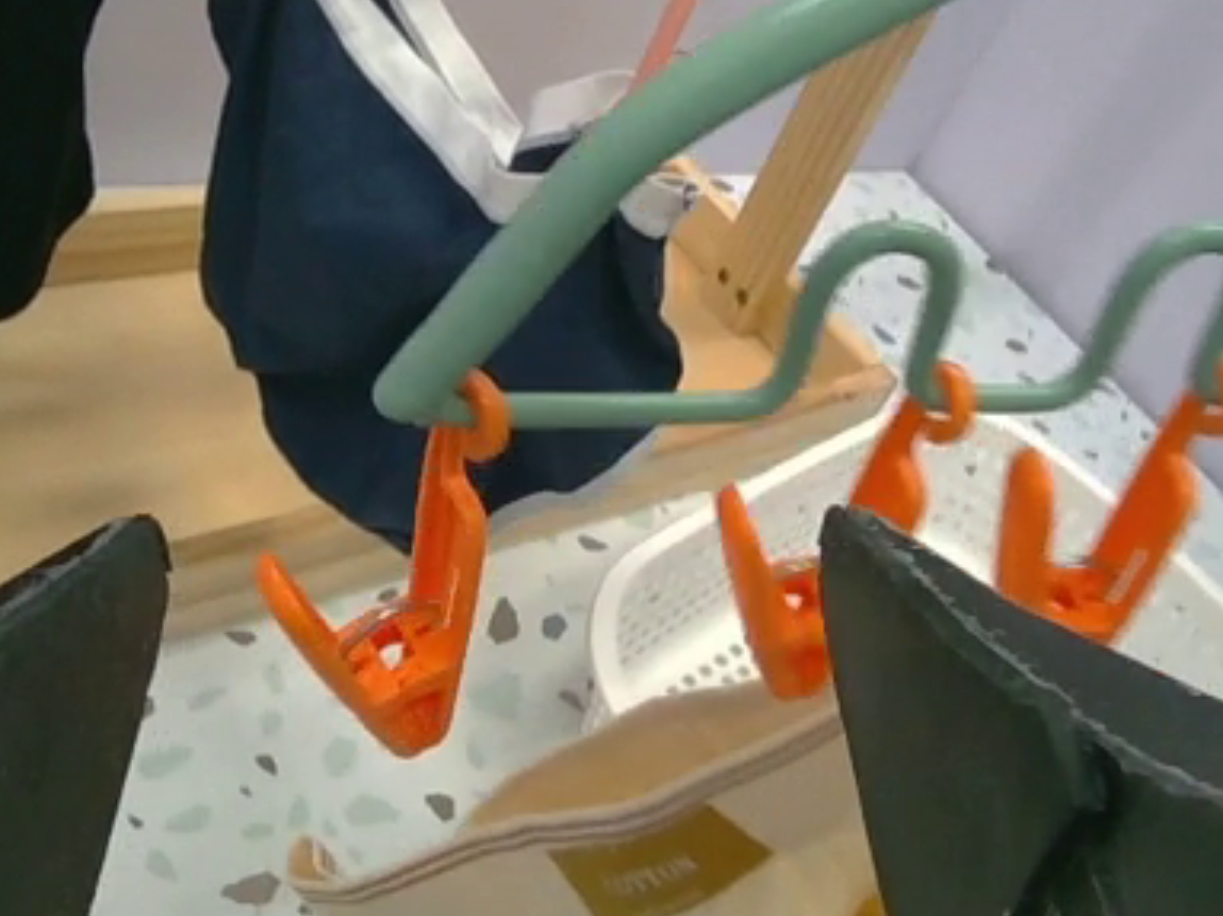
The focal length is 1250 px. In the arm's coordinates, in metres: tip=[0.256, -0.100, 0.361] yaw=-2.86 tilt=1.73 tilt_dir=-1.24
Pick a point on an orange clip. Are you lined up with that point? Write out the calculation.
Orange clip: pixel (1093, 598)
Spot straight below the gripper: below the image
Offset right in the image ≈ 0.105 m
Offset up in the image ≈ 0.028 m
Image right, in the arm's axes = (cos(yaw), sin(yaw)) = (cos(-2.86), sin(-2.86)) = (-0.961, -0.278)
Image up, in the arm's axes = (-sin(yaw), cos(yaw)) = (0.278, -0.961)
Move = offset right × image right + offset up × image up = 0.105 × (-0.961, -0.278) + 0.028 × (0.278, -0.961) = (-0.093, -0.056) m
New position = tip + move = (0.256, -0.100) + (-0.093, -0.056) = (0.163, -0.156) m
Distance to move = √((-0.093)² + (-0.056)²) = 0.109 m
Lined up (within 0.02 m)? 0.109 ≥ 0.02, so no
